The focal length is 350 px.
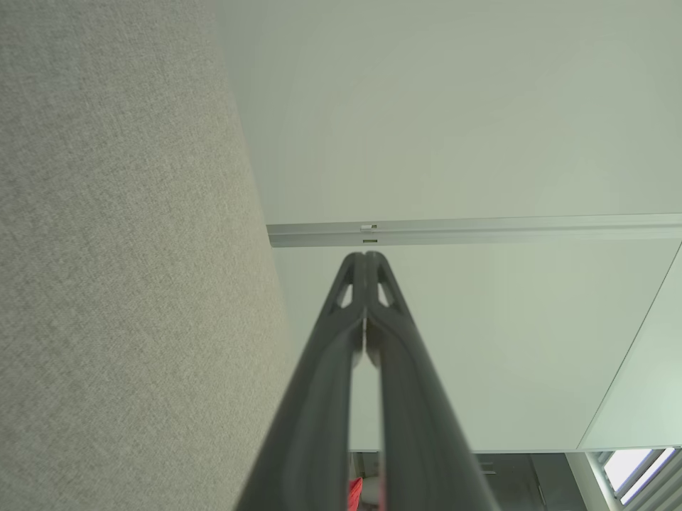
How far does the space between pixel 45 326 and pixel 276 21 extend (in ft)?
1.99

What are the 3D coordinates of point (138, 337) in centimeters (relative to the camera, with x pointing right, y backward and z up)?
(-12.0, -20.7, -4.8)

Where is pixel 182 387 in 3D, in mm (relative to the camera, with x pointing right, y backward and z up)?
(-111, -248, -94)

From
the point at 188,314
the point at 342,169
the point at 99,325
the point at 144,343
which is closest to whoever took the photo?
the point at 99,325

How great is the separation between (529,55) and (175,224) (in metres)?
0.63

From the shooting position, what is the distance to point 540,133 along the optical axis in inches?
24.62

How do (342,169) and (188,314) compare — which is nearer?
(188,314)

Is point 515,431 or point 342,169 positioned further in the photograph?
point 515,431

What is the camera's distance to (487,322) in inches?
35.79

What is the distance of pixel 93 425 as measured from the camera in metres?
0.17

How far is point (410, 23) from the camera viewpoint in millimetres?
551

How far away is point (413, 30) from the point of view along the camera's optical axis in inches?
21.92

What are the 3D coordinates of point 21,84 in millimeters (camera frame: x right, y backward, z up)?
(-134, -138, 72)

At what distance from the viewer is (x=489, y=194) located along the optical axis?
2.328 ft

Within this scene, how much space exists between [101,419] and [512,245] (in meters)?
0.79

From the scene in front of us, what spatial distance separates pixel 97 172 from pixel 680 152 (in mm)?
910

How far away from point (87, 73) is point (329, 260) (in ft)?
2.35

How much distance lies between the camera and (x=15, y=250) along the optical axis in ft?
0.46

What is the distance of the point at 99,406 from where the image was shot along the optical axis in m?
0.18

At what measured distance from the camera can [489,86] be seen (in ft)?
1.94

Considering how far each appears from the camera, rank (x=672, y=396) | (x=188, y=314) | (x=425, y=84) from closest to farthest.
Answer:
(x=188, y=314) < (x=425, y=84) < (x=672, y=396)

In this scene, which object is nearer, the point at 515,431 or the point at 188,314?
the point at 188,314

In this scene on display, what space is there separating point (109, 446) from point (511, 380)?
109.7 centimetres
